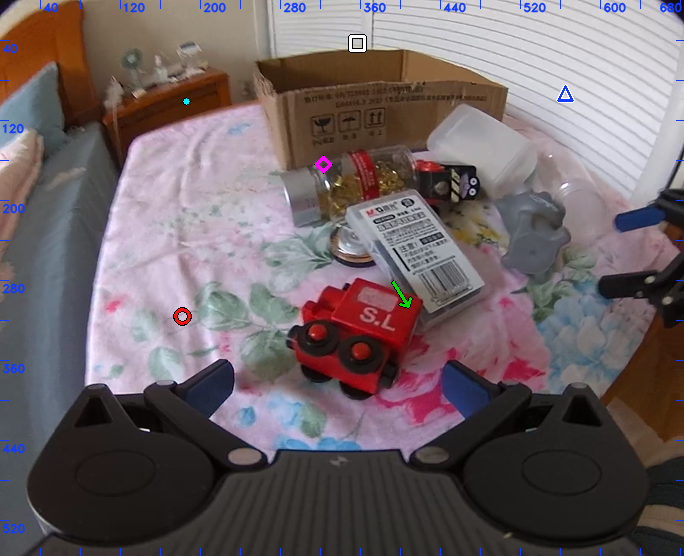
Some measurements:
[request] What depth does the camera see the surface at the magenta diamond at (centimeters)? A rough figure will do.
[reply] ~20 centimeters
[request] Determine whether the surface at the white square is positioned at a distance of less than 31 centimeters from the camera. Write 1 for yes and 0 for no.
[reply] 0
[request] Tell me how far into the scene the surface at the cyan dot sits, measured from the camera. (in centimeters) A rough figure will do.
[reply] ~89 centimeters
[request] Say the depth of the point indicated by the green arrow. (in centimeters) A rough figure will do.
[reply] ~15 centimeters
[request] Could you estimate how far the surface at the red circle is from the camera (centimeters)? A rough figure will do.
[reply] ~18 centimeters
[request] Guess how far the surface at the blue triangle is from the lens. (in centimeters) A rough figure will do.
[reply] ~38 centimeters
